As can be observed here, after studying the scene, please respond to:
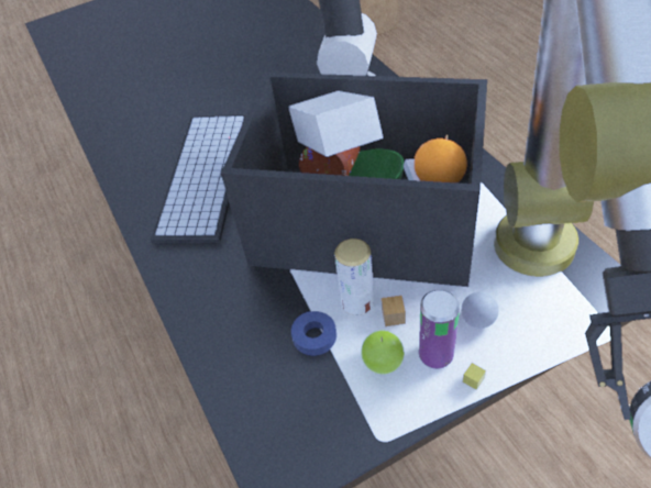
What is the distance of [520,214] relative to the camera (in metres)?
0.948

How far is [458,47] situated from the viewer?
100.77 inches

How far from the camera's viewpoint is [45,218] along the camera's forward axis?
7.018 feet

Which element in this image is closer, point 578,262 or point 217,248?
point 578,262

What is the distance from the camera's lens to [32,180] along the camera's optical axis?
2.274 m

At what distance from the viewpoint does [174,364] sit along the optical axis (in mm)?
1713

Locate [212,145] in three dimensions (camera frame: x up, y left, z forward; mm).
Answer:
(205, 234, 1318)

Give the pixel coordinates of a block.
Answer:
(474, 376)

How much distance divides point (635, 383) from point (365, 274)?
0.968m

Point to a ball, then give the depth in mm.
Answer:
(480, 310), 947 mm

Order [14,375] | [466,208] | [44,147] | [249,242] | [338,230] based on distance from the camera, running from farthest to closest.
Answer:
[44,147], [14,375], [249,242], [338,230], [466,208]

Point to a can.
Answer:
[354, 276]

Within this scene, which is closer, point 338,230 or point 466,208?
point 466,208

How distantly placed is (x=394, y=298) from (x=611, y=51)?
52.8 cm

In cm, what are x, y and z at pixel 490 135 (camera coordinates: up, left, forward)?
(37.4, -57.1, 219.5)

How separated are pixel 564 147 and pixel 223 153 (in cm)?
83.4

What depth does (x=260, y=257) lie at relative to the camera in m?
1.091

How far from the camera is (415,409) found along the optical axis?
909 millimetres

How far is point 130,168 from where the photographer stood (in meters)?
1.319

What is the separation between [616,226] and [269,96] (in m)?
0.703
